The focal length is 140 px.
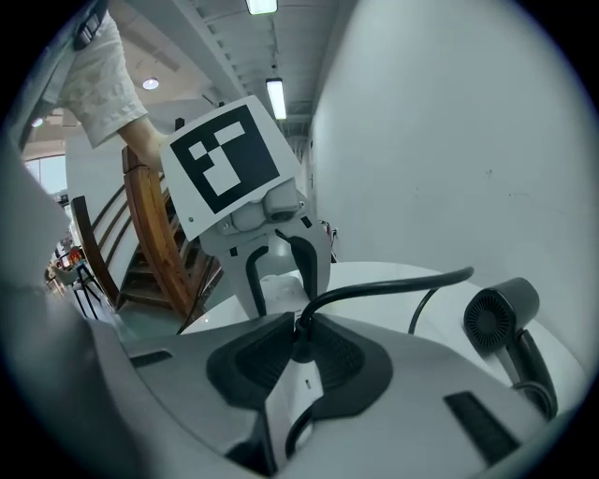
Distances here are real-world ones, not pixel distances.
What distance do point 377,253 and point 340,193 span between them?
29.12 inches

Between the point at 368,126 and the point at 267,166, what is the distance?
837 mm

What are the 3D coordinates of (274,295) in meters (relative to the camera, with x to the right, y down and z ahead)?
(-0.029, 0.064, 0.154)

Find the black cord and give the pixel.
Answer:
(393,284)

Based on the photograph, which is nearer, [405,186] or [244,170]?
[244,170]

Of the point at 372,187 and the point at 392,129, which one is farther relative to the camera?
the point at 372,187

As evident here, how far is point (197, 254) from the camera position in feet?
3.712

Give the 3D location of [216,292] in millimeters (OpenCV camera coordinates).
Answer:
(-790, 504, 1187)

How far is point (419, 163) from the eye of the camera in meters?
0.339

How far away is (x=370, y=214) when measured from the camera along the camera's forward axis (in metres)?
0.729

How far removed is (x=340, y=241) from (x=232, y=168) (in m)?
1.321

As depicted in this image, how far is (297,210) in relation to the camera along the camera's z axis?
11.8 cm

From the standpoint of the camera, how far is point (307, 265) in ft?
0.484

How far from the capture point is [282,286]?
16.4 centimetres

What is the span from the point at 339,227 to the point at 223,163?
1.316 metres

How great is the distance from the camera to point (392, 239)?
54.0 centimetres

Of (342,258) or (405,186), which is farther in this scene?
(342,258)

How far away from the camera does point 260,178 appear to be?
3.98 inches
